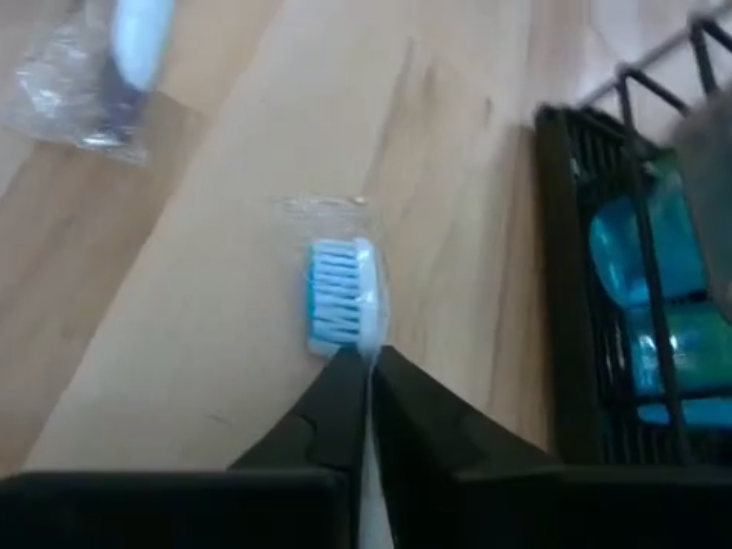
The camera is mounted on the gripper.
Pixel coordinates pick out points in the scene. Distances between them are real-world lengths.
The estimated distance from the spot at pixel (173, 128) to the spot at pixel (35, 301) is 1.9 in.
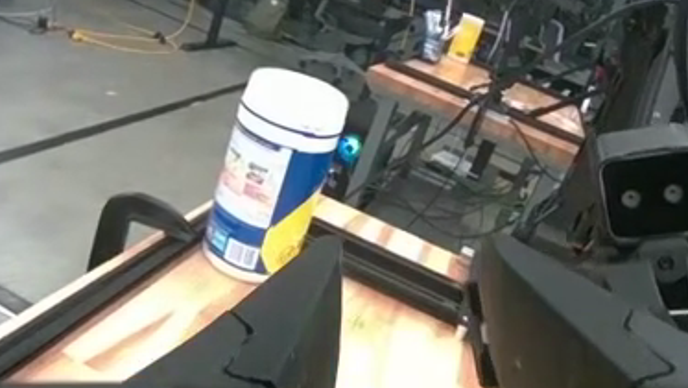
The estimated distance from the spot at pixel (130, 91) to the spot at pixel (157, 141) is 26.1 in.
